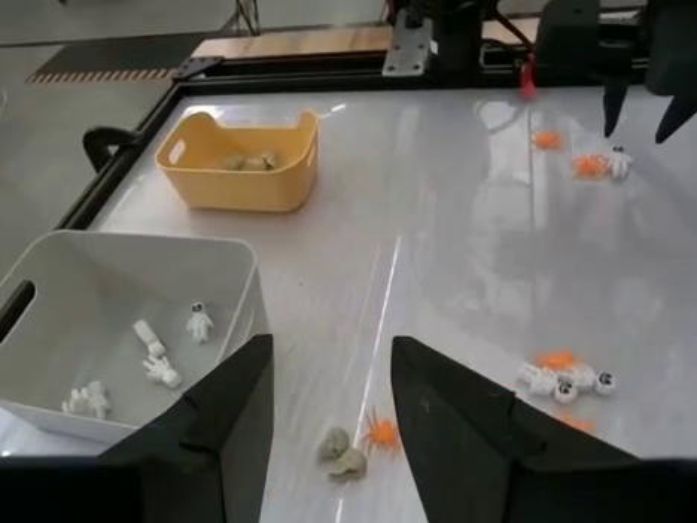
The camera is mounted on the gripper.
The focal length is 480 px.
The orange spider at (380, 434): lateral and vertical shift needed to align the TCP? I'd say 1.9 inches to the right and 5.9 inches down.
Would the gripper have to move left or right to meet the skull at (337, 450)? Confirmed: right.
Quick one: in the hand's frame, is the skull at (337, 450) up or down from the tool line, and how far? The gripper's vertical error to the skull at (337, 450), expressed in its own frame, is 6.1 inches down.
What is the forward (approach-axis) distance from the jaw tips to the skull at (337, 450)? Around 6.0 inches to go.
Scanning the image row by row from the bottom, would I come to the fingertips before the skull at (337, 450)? No.
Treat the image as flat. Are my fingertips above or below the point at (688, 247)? In the image, the fingertips are below the point at (688, 247).
